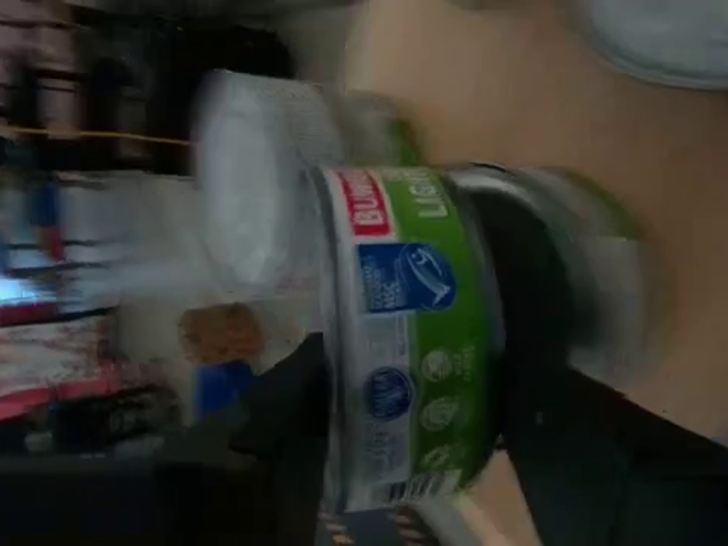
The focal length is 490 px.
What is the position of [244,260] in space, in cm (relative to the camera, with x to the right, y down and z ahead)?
(-4.6, -0.5, 19.0)

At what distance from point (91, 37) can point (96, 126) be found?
39.3 cm

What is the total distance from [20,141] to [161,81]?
93.7 centimetres

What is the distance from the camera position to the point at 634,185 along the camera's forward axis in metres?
0.13

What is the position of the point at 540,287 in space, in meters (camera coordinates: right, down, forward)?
(0.043, 0.004, 0.120)

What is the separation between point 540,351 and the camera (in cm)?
12.0

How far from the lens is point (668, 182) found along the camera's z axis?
0.414 ft

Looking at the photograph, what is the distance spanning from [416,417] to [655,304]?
8.5 centimetres

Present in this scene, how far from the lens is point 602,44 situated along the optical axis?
0.11m

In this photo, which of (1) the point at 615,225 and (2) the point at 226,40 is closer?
(1) the point at 615,225

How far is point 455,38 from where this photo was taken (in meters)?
0.18

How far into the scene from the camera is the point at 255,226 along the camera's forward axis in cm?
17.9

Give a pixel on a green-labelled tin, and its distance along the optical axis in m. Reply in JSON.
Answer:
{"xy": [410, 349], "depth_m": 0.087}

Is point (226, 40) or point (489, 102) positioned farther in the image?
point (226, 40)

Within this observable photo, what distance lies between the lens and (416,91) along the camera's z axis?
19.5 centimetres

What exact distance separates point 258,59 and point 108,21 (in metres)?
0.82

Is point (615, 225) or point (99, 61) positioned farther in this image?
point (99, 61)

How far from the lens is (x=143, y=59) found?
1.93 metres
